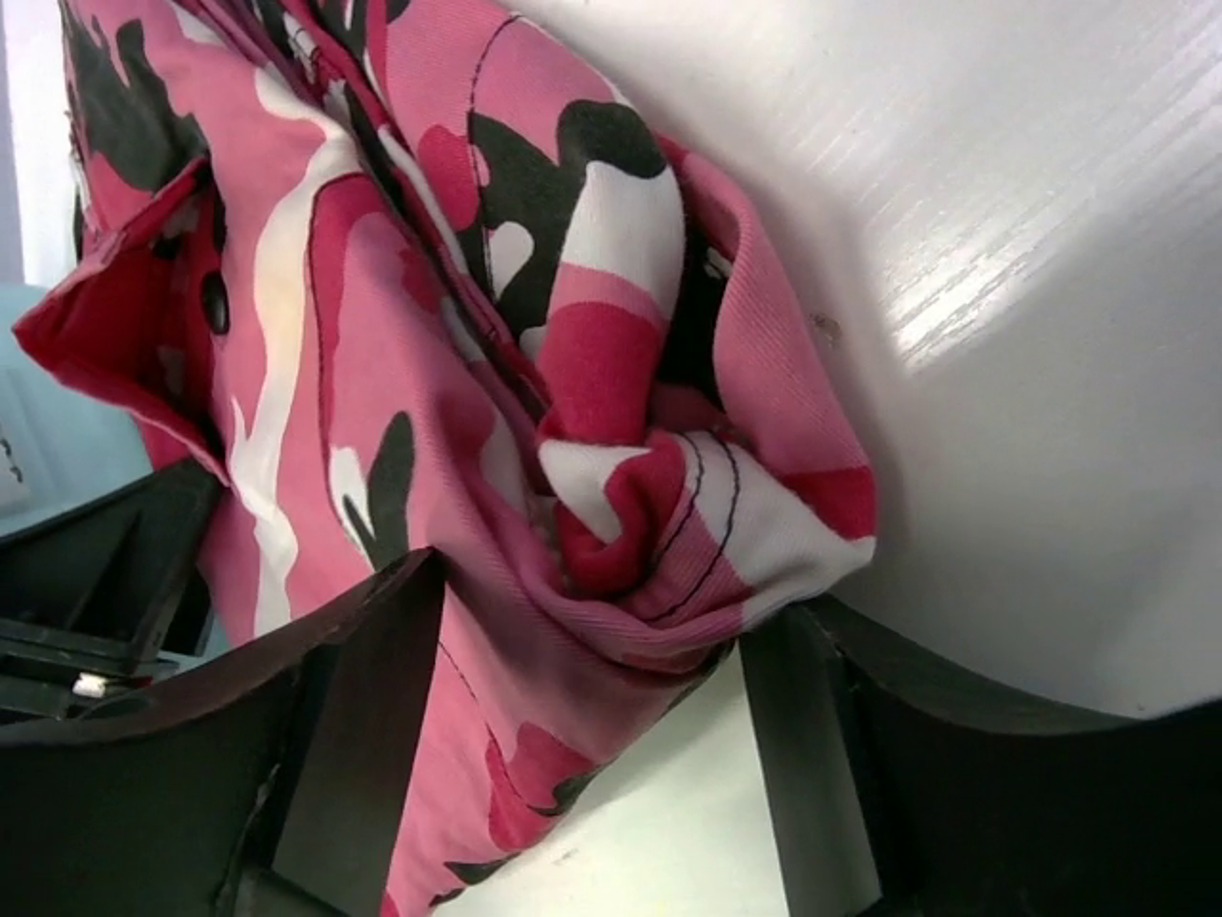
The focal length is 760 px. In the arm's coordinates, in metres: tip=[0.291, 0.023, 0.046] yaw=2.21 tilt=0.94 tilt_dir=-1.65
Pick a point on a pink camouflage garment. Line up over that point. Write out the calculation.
Pink camouflage garment: pixel (401, 276)
Where the gripper would land: (588, 561)
Gap right in the picture ≈ -0.029 m
Gap up in the picture ≈ 0.055 m
Picture right, in the arm's axes = (cos(yaw), sin(yaw)) = (cos(2.21), sin(2.21)) = (-0.597, 0.803)
Picture up, in the arm's axes = (-sin(yaw), cos(yaw)) = (-0.803, -0.597)
Move = gap right · picture right + gap up · picture up = -0.029 · (-0.597, 0.803) + 0.055 · (-0.803, -0.597) = (-0.027, -0.056) m
Goal = tip + move = (0.291, 0.023) + (-0.027, -0.056) = (0.264, -0.033) m
Length of the move = √((-0.027)² + (-0.056)²) = 0.062 m
Lined up to begin with (within 0.02 m)? 0.062 ≥ 0.02, so no
